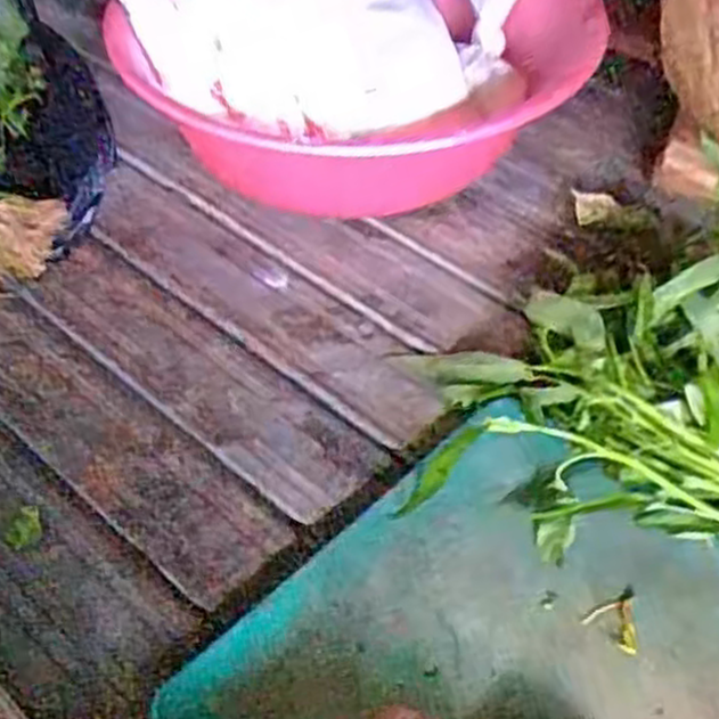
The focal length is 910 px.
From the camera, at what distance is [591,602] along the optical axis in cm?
48.0

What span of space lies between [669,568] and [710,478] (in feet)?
0.178

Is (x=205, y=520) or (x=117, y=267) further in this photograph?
(x=117, y=267)

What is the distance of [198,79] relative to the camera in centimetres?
72.3

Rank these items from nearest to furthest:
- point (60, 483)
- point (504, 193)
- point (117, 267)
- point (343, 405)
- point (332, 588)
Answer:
point (332, 588), point (60, 483), point (343, 405), point (117, 267), point (504, 193)

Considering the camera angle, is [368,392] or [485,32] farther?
[485,32]

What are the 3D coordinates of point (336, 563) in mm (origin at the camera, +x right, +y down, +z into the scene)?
(-12, 110, 485)

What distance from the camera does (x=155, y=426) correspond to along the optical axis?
573mm

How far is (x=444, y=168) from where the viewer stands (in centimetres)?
75.5

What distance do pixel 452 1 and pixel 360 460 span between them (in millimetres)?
414

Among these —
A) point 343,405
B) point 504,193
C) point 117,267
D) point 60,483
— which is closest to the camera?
point 60,483

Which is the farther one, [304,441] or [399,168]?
[399,168]

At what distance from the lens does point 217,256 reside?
68.4 cm

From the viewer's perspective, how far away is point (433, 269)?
68.6 cm

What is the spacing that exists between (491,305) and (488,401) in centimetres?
10.5

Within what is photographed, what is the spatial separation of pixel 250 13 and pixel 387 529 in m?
0.399

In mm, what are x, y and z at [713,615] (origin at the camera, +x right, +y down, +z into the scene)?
(182, 133, 480)

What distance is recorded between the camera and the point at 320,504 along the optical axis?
53.5 centimetres

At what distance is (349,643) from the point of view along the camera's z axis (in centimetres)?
45.4

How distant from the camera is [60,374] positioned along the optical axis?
59.5 centimetres

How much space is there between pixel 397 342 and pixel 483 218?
0.155m

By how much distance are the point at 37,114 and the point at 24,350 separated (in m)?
0.233

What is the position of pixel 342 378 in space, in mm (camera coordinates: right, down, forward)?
(-12, 14, 606)
